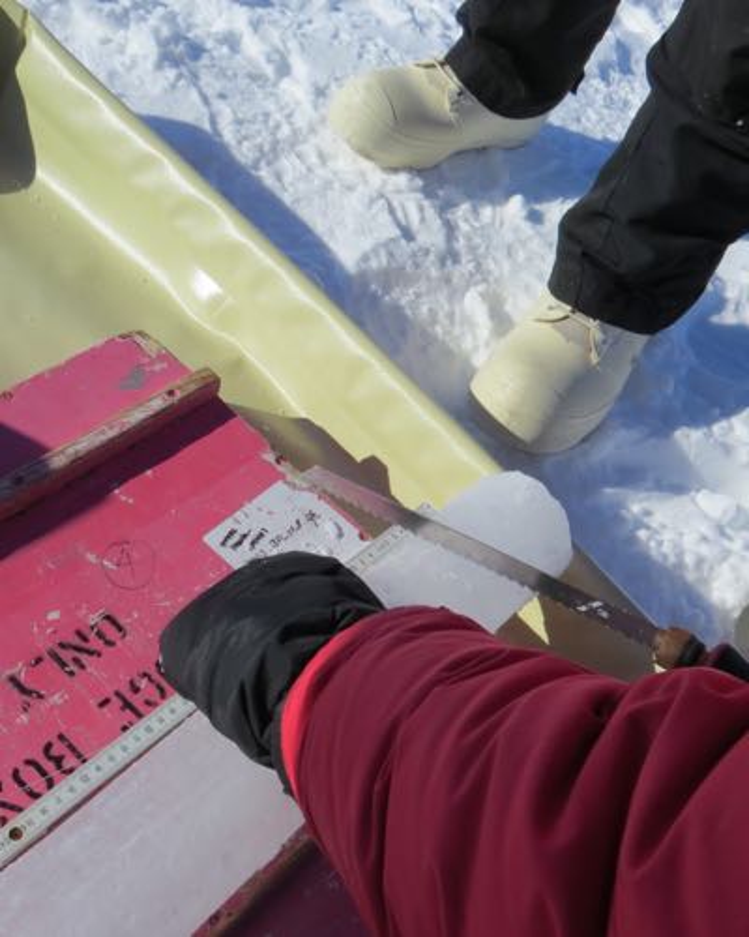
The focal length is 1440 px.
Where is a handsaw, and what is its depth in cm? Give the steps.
Pixel: (512, 568)
Endpoints: (306, 471), (703, 658)
Span in pixels = sqrt((703 - 306)^2 + (658 - 471)^2) = 439 px
Real span: about 38.0 cm
Distance from the camera = focal length * real span / span in pixels = 1440 * 38.0 / 439 = 124.6 cm
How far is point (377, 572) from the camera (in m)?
1.23
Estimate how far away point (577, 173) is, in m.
1.90
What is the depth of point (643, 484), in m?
1.55
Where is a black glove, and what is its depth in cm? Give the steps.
Pixel: (259, 641)
Endpoints: (199, 709), (334, 559)
Span in pixels = sqrt((334 - 199)^2 + (709 - 559)^2) = 202 px
Real span: about 14.8 cm
Distance from the camera = focal length * real span / span in pixels = 1440 * 14.8 / 202 = 105.5 cm
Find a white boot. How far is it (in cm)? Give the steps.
Pixel: (420, 117)
Endpoints: (330, 109), (540, 128)
Span in pixels = sqrt((540 - 330)^2 + (128 - 109)^2) = 211 px
Real span: about 25.1 cm
Distance from the camera = focal length * real span / span in pixels = 1440 * 25.1 / 211 = 171.3 cm
